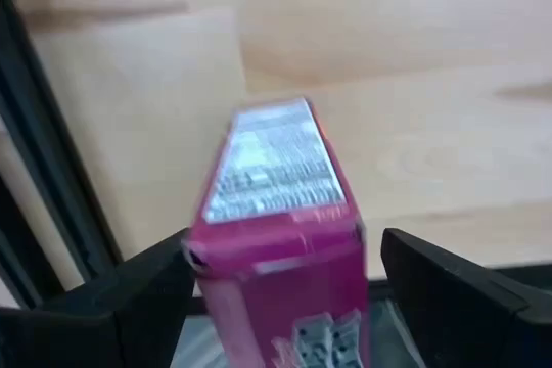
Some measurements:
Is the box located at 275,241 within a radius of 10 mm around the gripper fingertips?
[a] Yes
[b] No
b
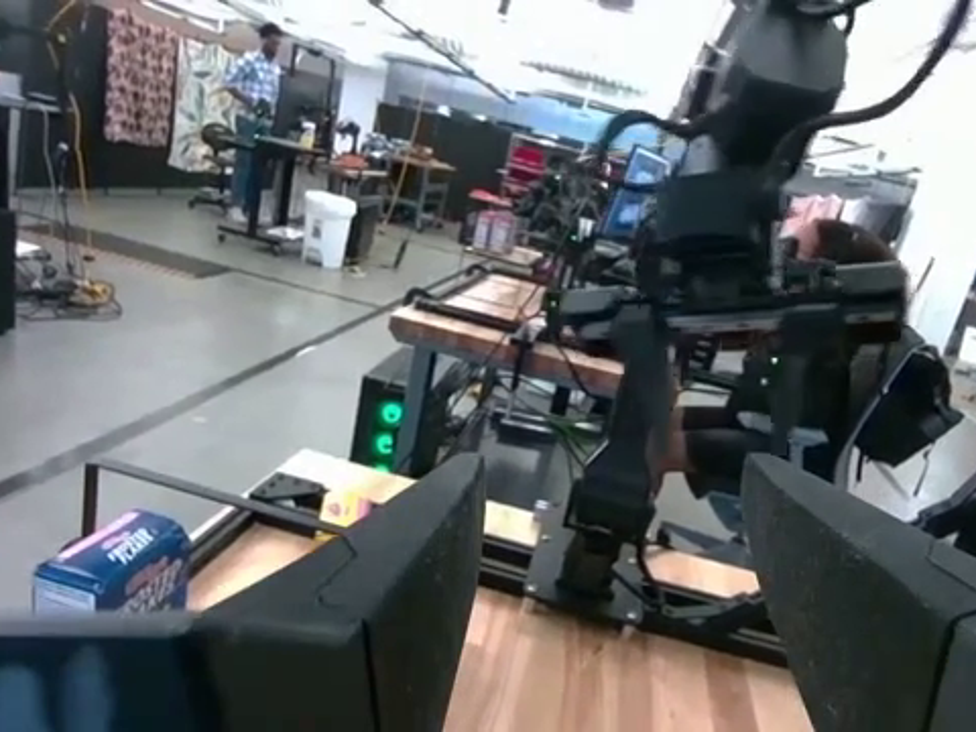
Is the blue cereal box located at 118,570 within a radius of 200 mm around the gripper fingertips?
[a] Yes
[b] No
b
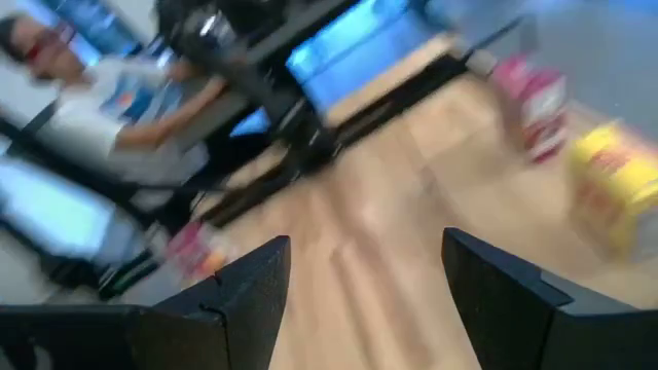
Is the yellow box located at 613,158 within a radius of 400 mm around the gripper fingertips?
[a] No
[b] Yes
b
